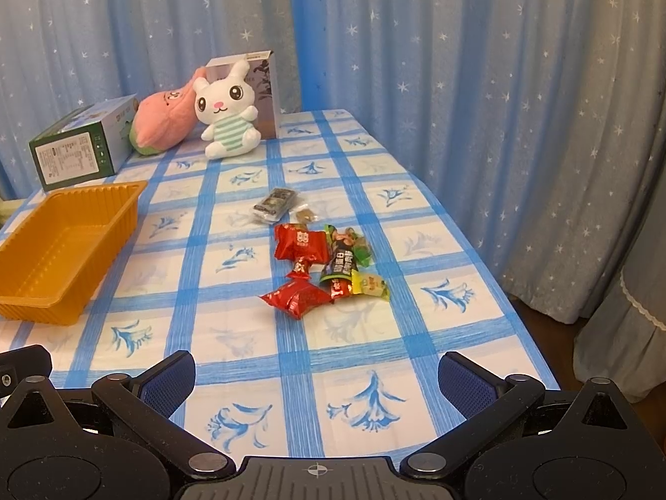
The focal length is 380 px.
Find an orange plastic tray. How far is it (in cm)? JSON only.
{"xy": [44, 274], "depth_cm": 46.6}
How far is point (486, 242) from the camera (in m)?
1.179
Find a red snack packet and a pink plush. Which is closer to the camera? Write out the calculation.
Red snack packet: pixel (297, 297), depth ≈ 36.4 cm
Pink plush: pixel (166, 118), depth ≈ 71.8 cm
Comparison: 36.4 < 71.8
Closer to the camera: red snack packet
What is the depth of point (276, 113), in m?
0.761
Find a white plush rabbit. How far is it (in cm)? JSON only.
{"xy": [224, 102], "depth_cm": 65.0}
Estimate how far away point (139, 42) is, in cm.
85.2
